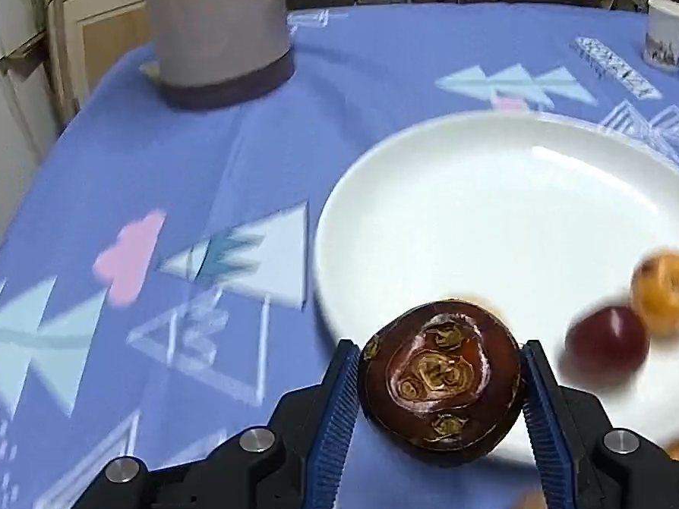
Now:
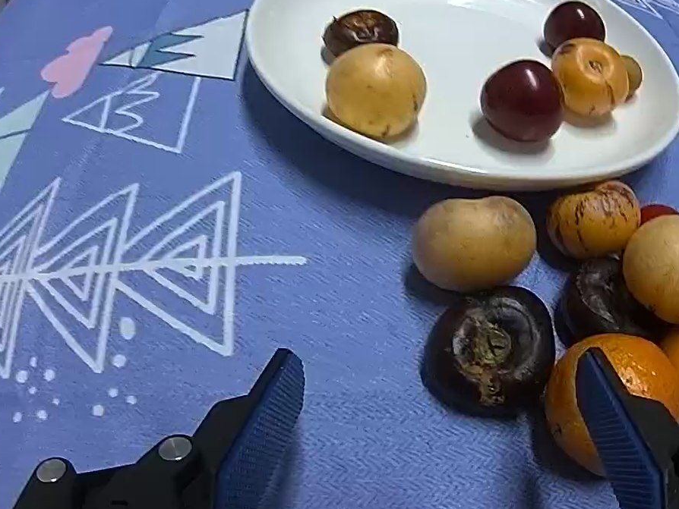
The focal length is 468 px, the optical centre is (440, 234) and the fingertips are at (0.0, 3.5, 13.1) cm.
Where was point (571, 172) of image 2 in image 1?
[659, 429]
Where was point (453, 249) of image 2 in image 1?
out of view
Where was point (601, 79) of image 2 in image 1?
out of view
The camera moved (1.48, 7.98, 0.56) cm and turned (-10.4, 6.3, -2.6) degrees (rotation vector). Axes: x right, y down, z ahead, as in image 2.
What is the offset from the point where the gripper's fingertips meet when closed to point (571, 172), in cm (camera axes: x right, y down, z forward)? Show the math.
In image 1: (659, 429)
Lens distortion: too large to triangulate
Estimated depth ≈ 18.0 cm
Right of the camera ≈ 5.2 cm
Down from the camera ≈ -2.5 cm
From the fingertips = (right, down, depth) - fingertips = (5.2, -2.5, 18.0) - (0.0, 3.5, 13.1) = (5.2, -6.0, 4.9) cm
Between the fingers? no
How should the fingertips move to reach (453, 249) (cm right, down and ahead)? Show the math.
In image 1: out of view, so can't triangulate
Estimated depth ≈ 15.5 cm
Right of the camera = (x - centre x) · depth / focal length = (453 - 440) · 15.5 / 468 = 0.4 cm
Down from the camera = (y - centre y) · depth / focal length = (249 - 234) · 15.5 / 468 = 0.5 cm
From the fingertips = (right, down, depth) - fingertips = (0.4, 0.5, 15.5) - (0.0, 3.5, 13.1) = (0.4, -3.0, 2.4) cm
Between the fingers? no
